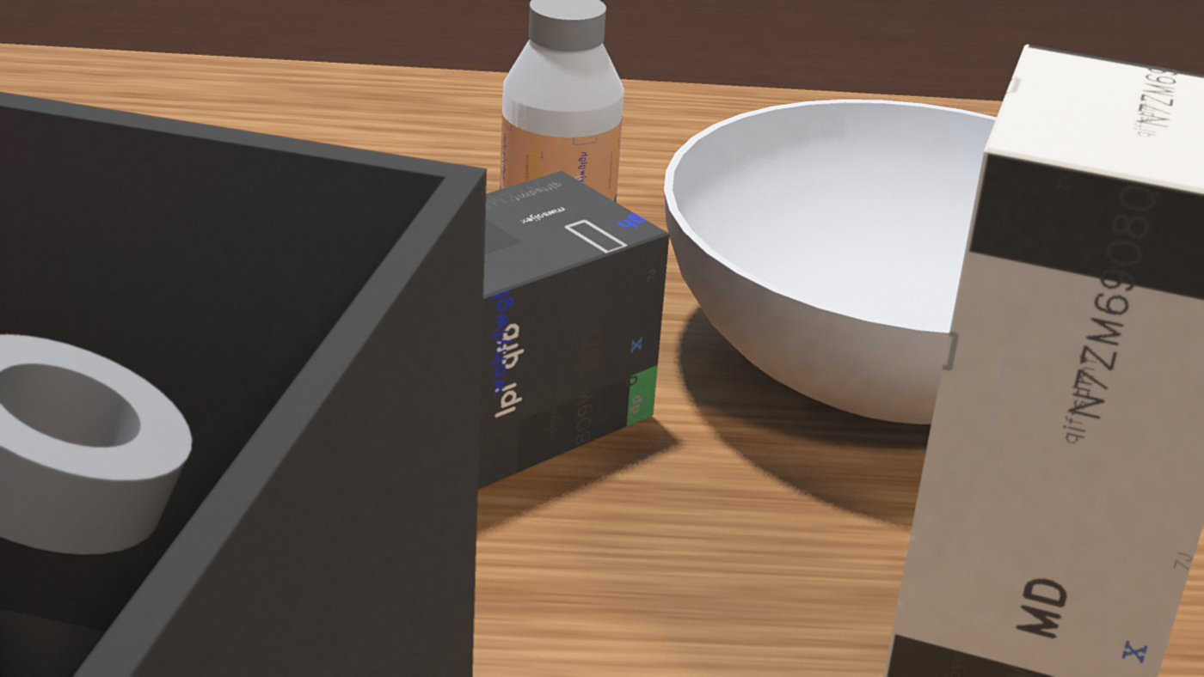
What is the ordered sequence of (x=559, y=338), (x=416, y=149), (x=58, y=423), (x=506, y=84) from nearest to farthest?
(x=58, y=423), (x=559, y=338), (x=506, y=84), (x=416, y=149)

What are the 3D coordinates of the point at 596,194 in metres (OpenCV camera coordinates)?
(-0.002, -0.051, 0.613)

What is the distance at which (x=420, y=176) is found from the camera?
0.408 metres

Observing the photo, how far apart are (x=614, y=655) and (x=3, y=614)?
18.3 cm

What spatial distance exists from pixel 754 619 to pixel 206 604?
28.3 cm

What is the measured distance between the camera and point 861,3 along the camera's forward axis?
284.6 centimetres

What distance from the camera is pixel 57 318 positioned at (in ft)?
1.491

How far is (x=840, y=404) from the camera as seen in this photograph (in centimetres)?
60.8

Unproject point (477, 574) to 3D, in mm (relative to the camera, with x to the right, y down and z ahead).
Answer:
(-40, 75, 547)

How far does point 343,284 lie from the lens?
1.404 feet

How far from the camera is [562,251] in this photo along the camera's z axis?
57.5 centimetres

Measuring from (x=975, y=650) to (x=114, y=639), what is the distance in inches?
9.41

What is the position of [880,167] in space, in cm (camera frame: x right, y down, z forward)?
(11.8, -7.2, 72.9)

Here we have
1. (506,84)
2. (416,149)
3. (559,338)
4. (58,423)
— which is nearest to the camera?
(58,423)

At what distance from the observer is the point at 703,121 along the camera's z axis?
0.864 meters

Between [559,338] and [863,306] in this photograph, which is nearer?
[559,338]

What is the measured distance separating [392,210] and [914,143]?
365 mm

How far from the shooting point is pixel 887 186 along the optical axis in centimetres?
72.9

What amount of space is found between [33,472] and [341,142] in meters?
0.489

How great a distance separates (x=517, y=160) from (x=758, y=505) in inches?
7.35

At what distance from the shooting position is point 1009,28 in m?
2.783

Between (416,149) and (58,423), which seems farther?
(416,149)
